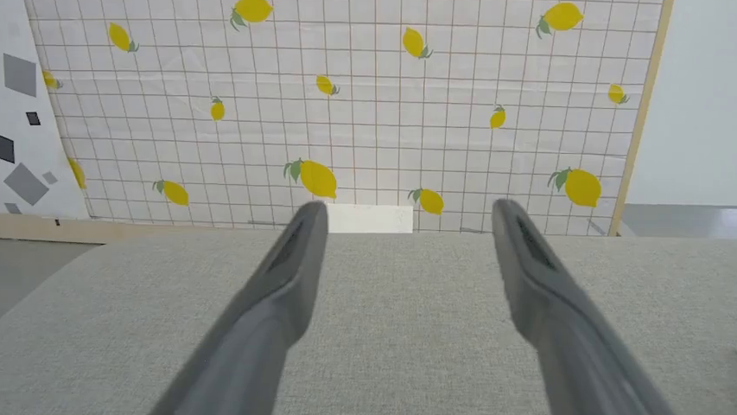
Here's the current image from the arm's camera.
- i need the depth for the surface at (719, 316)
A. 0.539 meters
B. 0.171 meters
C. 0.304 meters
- C.
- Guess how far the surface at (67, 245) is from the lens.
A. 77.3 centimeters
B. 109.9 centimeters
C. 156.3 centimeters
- B.
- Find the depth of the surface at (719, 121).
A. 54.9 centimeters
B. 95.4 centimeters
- B.
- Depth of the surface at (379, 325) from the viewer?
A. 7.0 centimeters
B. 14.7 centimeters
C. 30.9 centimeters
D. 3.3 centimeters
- C.
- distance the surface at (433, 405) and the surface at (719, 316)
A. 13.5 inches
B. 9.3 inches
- B.
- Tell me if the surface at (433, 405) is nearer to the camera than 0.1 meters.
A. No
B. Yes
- A.
